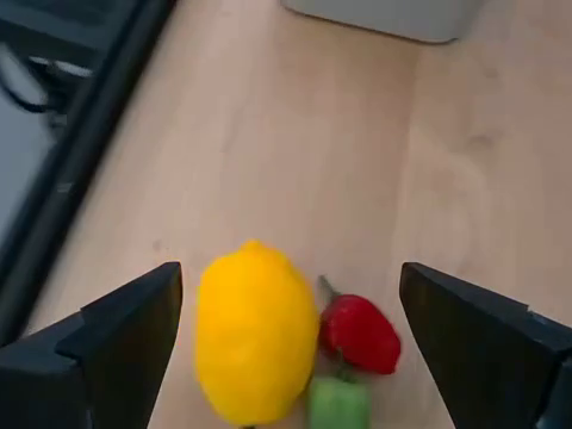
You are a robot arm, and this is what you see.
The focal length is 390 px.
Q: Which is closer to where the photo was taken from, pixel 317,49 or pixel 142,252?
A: Pixel 142,252.
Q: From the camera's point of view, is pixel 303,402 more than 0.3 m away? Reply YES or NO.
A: NO.
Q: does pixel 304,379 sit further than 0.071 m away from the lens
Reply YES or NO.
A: YES.
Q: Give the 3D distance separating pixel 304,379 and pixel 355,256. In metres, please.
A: 0.070 m.
